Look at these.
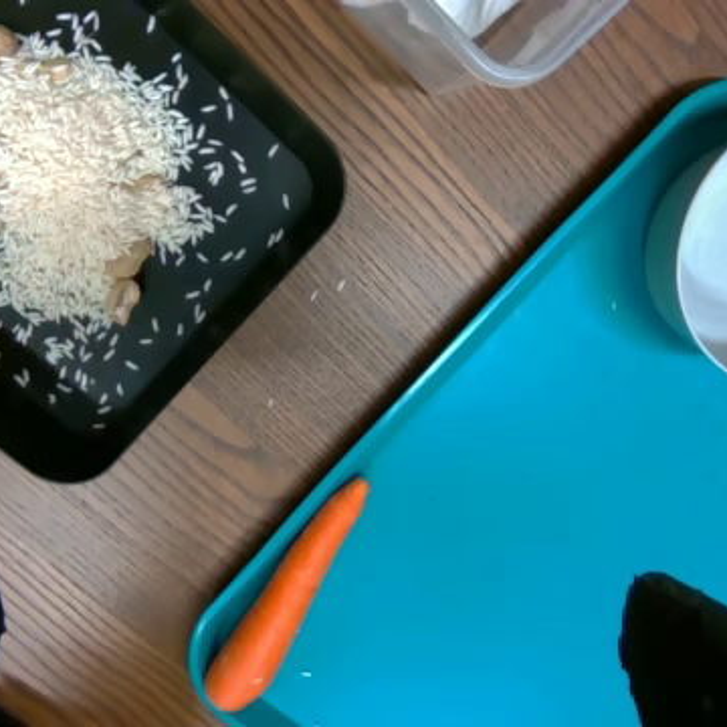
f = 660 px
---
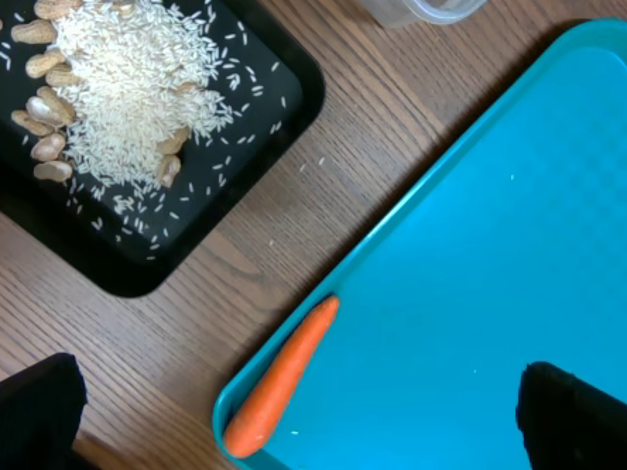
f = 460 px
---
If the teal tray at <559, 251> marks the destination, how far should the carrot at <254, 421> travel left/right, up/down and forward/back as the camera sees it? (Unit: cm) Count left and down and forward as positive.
(-22.6, -11.8, 1.9)

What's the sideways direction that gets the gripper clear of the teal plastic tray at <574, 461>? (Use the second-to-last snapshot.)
left

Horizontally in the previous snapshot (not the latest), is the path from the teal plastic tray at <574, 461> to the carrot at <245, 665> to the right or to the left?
left

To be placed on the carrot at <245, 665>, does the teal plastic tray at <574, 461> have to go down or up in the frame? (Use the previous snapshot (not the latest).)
down

